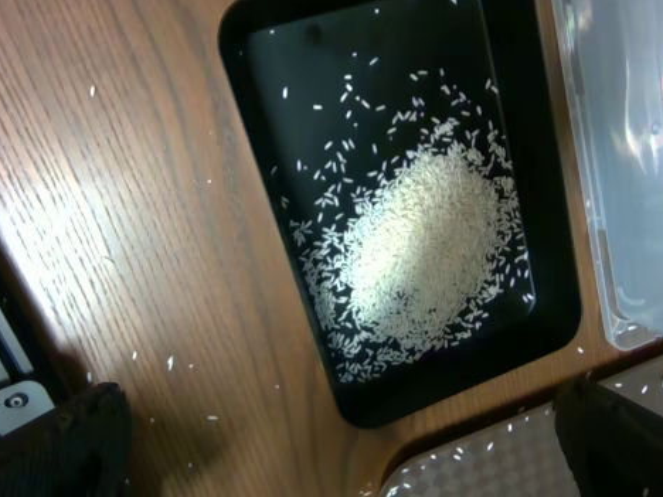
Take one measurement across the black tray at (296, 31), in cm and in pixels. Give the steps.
Physical size ~ 18.9 cm
Edges: (278, 222), (552, 131)
Apparent size = sqrt((552 - 278)**2 + (222 - 131)**2) = 289 px
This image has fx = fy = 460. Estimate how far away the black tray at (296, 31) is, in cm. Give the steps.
Distance = focal length * physical size / apparent size = 460 * 18.9 / 289 = 30.1 cm
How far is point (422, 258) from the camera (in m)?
0.33
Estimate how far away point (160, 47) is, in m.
0.27
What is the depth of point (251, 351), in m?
0.32
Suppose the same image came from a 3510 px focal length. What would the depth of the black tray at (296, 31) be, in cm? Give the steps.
Distance = focal length * physical size / apparent size = 3510 * 18.9 / 289 = 229.5 cm
